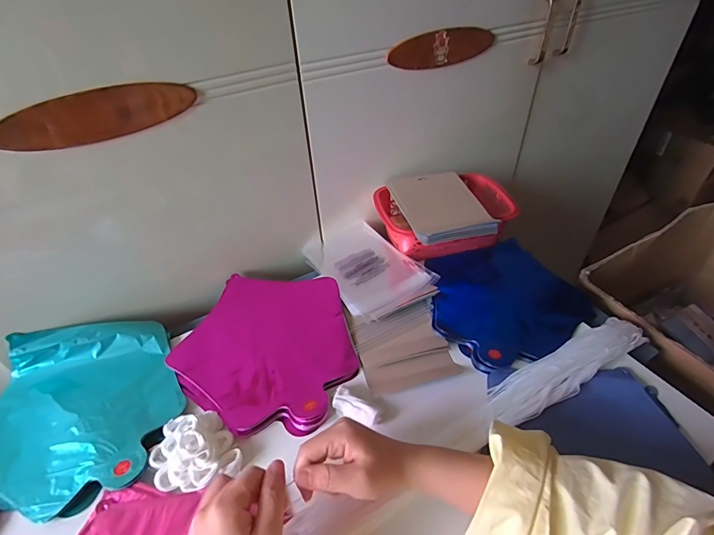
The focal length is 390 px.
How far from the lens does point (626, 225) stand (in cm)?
148.4

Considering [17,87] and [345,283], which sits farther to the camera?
[17,87]

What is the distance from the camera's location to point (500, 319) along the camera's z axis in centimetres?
53.7

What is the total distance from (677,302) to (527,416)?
908 millimetres

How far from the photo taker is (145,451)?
41.6cm

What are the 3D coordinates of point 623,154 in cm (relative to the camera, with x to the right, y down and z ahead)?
(72.6, -30.8, 104.7)

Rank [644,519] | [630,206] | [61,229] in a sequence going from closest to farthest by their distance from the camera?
[644,519] → [61,229] → [630,206]

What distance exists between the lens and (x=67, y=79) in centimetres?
90.5

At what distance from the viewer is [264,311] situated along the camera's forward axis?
56.5 centimetres

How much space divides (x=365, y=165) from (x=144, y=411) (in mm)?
488

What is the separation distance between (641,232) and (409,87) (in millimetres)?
1296

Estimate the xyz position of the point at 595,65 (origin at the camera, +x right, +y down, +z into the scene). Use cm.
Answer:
(53.8, -45.5, 87.2)

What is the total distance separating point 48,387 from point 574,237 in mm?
1262

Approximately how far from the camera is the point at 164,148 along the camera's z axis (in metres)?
0.70

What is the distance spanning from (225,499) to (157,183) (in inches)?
23.19

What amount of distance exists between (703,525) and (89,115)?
25.07 inches

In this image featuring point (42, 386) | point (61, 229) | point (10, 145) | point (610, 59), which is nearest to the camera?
point (10, 145)

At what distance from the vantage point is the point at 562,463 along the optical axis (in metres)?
0.32

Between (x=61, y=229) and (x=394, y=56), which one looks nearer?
(x=394, y=56)

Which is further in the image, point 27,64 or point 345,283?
point 27,64

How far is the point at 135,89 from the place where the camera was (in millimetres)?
431

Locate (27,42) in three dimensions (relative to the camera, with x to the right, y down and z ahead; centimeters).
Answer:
(-68.5, -46.8, 84.7)

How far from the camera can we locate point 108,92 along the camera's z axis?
42.2cm
